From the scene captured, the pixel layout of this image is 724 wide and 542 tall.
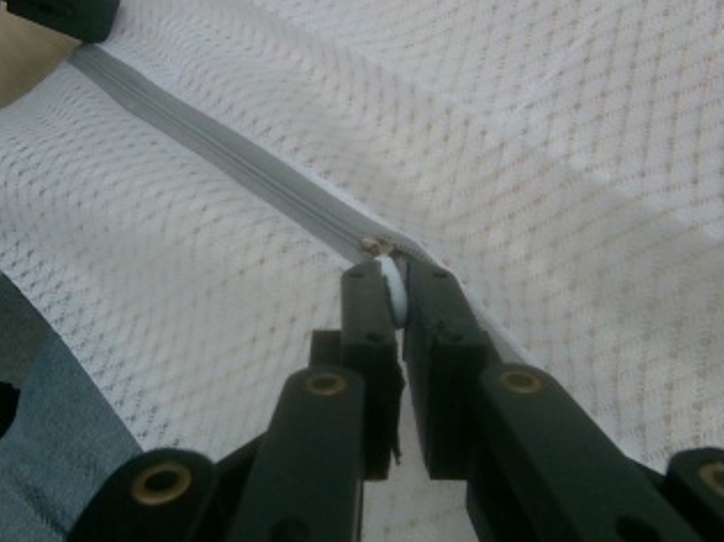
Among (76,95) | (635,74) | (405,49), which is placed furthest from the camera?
(76,95)

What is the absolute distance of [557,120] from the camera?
15.2 cm

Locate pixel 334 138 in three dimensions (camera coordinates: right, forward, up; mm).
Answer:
(-10, 177, 47)

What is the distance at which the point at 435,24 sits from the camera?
0.173 meters

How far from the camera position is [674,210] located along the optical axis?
136 mm

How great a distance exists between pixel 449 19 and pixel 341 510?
6.58 inches

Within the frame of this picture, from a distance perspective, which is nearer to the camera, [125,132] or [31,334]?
[125,132]

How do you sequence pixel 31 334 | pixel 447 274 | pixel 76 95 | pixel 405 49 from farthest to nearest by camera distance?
pixel 31 334 > pixel 76 95 > pixel 405 49 > pixel 447 274

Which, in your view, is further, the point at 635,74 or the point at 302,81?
the point at 302,81

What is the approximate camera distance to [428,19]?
0.174 m

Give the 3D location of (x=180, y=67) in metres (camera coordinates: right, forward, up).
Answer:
(-0.077, 0.207, 0.086)

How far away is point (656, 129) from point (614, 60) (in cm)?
2.4

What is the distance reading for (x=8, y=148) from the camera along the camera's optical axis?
0.199 meters

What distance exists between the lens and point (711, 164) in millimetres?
136

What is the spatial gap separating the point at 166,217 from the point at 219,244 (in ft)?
0.081

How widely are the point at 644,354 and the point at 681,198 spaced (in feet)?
0.160

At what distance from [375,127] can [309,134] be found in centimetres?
2.4

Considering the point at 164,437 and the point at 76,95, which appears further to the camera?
the point at 76,95

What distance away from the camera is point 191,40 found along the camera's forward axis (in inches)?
8.34

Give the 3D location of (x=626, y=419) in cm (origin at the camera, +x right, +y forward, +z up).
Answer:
(5.8, 11.2, -3.3)

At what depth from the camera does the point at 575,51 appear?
6.01 inches

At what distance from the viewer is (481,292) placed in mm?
143

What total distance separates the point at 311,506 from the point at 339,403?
0.057 feet
